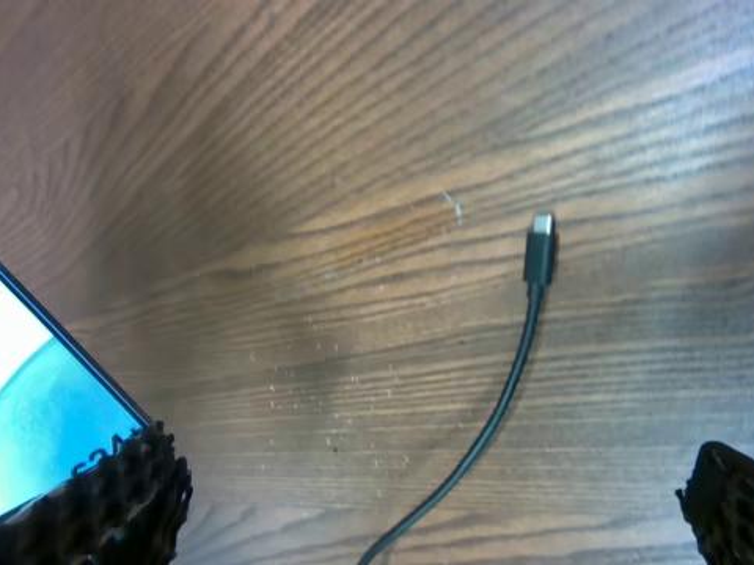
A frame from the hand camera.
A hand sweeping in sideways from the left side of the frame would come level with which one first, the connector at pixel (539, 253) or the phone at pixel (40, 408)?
The phone

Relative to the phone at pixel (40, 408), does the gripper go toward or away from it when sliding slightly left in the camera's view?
Toward

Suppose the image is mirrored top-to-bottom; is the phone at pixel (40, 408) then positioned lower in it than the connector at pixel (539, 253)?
No

